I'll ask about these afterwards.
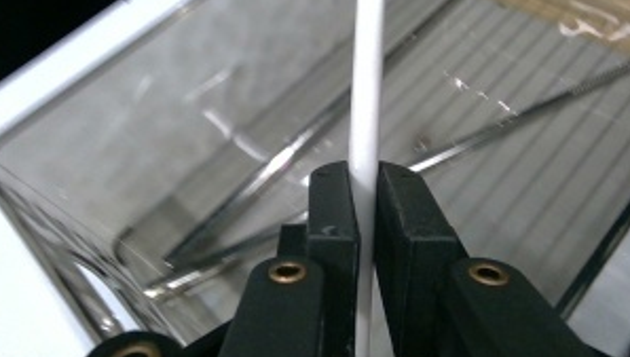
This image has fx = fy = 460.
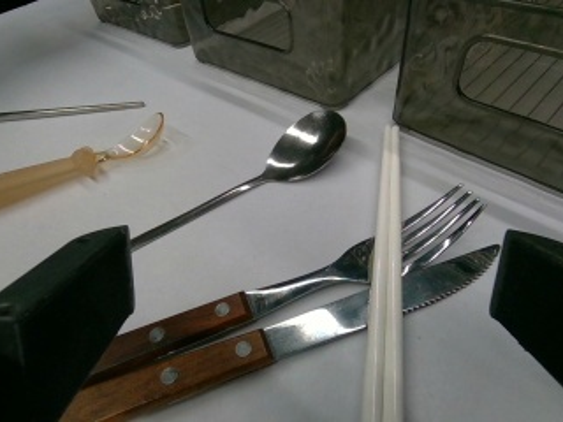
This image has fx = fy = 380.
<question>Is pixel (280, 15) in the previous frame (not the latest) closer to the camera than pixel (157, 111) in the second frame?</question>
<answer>Yes.</answer>
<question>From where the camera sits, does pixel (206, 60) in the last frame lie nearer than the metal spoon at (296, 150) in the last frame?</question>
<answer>No.</answer>
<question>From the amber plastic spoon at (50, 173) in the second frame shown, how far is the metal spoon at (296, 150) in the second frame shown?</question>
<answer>~0.146 metres.</answer>
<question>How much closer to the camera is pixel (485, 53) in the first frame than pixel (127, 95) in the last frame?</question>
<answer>0.065 metres.</answer>
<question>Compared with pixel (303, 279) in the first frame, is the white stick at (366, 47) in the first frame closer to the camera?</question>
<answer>No.</answer>
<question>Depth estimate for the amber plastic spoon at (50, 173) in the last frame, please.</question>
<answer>~0.222 metres.</answer>
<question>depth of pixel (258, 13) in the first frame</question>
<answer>~0.196 metres.</answer>
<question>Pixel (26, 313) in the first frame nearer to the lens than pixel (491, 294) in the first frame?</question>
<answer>No.</answer>
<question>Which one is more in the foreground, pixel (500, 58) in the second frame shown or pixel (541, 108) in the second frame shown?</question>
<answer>Pixel (541, 108) in the second frame shown.</answer>
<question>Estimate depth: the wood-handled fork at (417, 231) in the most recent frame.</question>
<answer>~0.171 metres.</answer>
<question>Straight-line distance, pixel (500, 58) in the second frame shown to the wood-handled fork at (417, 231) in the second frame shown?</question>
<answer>~0.170 metres.</answer>
